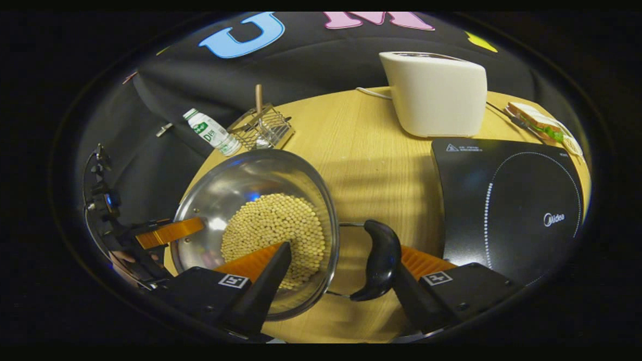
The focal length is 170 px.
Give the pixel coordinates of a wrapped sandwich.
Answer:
(542, 126)

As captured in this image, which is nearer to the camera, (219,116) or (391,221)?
(391,221)

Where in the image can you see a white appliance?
(436, 94)

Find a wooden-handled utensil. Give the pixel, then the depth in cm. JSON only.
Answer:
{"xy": [259, 98], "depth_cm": 25.2}

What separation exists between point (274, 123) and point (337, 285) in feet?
1.156

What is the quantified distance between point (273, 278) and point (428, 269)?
105 mm

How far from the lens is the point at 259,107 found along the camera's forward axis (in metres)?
0.264

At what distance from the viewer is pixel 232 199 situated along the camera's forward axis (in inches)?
8.87

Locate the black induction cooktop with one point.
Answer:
(510, 210)

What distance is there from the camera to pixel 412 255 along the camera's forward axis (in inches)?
3.79

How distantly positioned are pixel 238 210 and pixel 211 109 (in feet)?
2.627

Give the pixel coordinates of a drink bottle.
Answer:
[211,131]

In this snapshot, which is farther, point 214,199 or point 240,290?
point 214,199

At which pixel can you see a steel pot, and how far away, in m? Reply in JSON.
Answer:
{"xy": [244, 183], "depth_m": 0.221}

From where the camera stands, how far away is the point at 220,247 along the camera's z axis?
19.6 centimetres

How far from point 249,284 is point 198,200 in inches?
8.27

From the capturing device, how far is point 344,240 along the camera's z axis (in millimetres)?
166

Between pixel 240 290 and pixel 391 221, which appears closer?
pixel 240 290

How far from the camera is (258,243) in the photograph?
0.183 meters

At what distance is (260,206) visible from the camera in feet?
0.701

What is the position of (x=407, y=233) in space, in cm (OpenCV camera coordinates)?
(8.8, 6.1, 14.3)

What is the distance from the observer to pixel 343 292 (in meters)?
0.129

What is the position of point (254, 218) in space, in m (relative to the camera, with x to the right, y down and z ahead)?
(-0.092, 0.057, 0.206)
